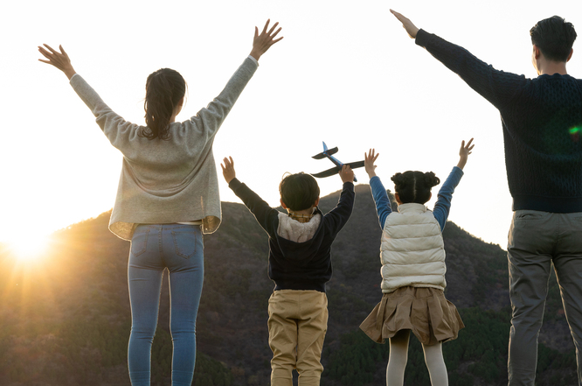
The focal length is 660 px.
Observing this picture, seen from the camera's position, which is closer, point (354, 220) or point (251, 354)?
point (251, 354)

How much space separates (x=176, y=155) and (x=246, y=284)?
3330 cm

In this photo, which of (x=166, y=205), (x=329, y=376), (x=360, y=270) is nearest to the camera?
(x=166, y=205)

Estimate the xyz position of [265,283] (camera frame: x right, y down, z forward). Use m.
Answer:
(-1.45, 5.09, 37.33)

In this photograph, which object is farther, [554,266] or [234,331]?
[234,331]

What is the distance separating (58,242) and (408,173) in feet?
108

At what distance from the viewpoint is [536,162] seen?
385cm

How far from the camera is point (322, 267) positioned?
4372 mm

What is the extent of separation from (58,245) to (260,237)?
12.7m

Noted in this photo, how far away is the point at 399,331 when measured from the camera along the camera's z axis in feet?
13.7

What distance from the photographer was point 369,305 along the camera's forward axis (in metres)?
36.9

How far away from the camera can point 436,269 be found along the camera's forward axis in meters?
4.20

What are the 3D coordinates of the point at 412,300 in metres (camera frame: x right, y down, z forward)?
(0.77, 0.68, 4.16)

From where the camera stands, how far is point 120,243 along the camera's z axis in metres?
36.7

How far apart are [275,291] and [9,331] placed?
81.4 feet

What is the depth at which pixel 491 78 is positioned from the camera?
3.91 metres

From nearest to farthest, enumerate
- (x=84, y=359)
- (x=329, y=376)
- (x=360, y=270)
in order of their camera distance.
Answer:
(x=84, y=359)
(x=329, y=376)
(x=360, y=270)

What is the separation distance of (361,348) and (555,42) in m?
29.8

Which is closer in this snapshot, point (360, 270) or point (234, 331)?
point (234, 331)

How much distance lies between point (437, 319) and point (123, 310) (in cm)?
2848

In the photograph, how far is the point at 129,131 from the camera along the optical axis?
399 cm

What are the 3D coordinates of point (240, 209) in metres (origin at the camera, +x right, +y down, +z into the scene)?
(-3.26, 1.08, 42.96)

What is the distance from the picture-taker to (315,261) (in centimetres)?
433
